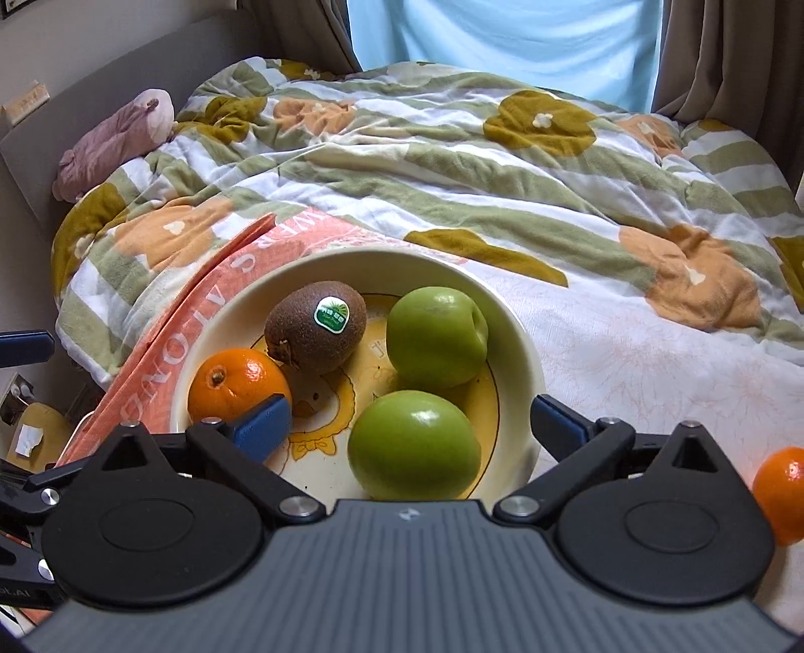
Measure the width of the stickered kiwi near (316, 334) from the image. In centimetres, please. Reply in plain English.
The estimated width of the stickered kiwi near (316, 334) is 5.1 cm.
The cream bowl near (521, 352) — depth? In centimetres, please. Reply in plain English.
The camera is separated from the cream bowl near (521, 352) by 18.3 cm.
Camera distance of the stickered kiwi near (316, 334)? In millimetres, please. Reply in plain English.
The depth of the stickered kiwi near (316, 334) is 188 mm.
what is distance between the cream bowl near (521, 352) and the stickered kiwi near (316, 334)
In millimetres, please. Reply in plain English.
Between the cream bowl near (521, 352) and the stickered kiwi near (316, 334), the distance is 105 mm.
